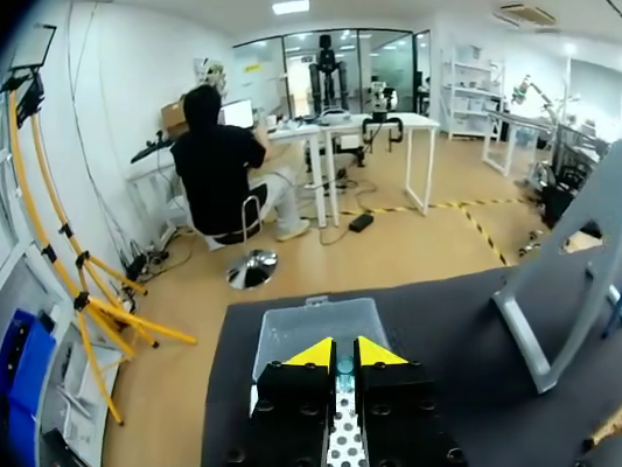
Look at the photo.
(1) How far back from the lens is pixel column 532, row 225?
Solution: 1495 millimetres.
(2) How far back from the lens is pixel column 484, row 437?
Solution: 140 millimetres.
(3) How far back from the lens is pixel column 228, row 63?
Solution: 3949 millimetres.
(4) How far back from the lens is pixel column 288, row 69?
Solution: 4535 millimetres.
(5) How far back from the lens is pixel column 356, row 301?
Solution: 282 millimetres.
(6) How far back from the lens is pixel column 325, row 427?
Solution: 65 millimetres.
